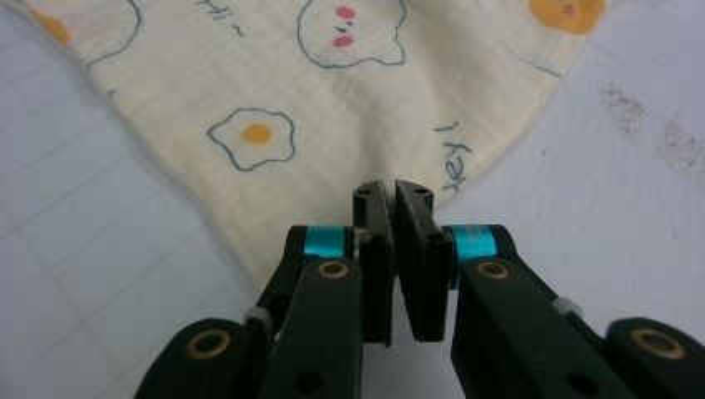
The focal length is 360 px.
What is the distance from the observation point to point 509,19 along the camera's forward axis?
16.2 cm

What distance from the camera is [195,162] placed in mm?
122

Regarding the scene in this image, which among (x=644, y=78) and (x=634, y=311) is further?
(x=644, y=78)

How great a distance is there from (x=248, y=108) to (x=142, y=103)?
1.54 inches

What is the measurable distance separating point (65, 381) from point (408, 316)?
3.46 inches

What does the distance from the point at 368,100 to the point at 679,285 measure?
117 millimetres

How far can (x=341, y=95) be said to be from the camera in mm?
137

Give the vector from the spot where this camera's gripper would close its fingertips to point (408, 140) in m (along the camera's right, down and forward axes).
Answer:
(0.011, -0.027, 0.015)

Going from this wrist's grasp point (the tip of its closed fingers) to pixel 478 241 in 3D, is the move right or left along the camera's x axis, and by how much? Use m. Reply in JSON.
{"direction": "right", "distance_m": 0.019}

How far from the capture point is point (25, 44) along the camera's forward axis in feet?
0.469

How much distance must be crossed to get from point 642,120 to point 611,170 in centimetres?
3.1

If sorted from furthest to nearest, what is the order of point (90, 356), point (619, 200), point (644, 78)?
point (644, 78) → point (619, 200) → point (90, 356)

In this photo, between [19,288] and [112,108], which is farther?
[112,108]

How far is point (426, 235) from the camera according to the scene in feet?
0.246

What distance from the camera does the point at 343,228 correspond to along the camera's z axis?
0.086 m

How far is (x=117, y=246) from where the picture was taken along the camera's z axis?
0.353 feet

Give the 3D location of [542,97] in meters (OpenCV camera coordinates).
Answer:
(0.076, -0.041, 0.143)

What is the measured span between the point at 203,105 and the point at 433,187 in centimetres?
8.8

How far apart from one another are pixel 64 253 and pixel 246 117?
0.070m

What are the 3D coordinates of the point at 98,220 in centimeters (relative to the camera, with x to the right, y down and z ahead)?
(-7.8, 0.7, 11.1)

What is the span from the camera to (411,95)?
13.7cm

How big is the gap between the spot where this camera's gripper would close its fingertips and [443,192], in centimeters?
2.5

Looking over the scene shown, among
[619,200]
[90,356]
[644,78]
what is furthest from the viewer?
[644,78]

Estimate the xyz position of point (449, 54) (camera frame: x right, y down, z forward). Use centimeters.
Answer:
(4.0, -6.0, 14.8)

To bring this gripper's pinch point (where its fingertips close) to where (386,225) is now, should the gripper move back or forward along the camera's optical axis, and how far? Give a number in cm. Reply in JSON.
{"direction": "back", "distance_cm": 3.1}

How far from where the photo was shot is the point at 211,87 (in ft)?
0.451
